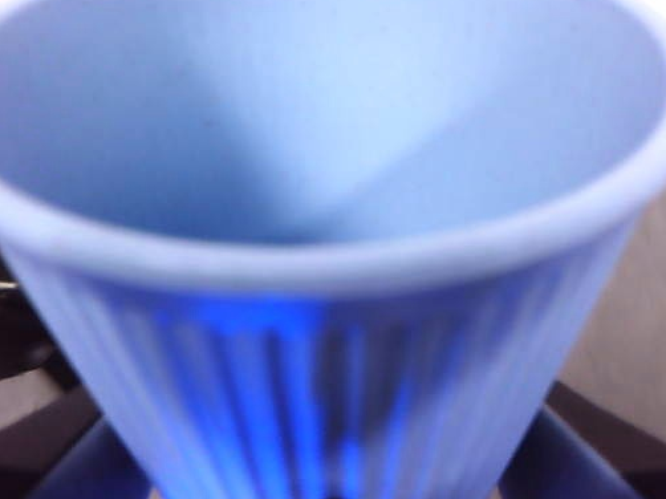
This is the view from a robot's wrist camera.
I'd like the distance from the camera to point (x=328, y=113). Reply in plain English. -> The camera sees point (x=328, y=113) at a depth of 112 millimeters.
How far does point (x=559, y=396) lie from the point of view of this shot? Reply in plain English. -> Point (x=559, y=396) is at a depth of 94 millimeters.
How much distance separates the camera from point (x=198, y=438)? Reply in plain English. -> Point (x=198, y=438) sits 65 millimeters from the camera.
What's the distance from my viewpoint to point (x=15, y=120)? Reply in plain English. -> Measured from the camera, point (x=15, y=120) is 77 millimeters away.
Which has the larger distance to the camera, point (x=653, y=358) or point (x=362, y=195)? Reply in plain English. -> Measured from the camera, the farther of point (x=653, y=358) and point (x=362, y=195) is point (x=653, y=358).
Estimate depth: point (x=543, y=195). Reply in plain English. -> The range from the camera to point (x=543, y=195) is 91 millimeters.
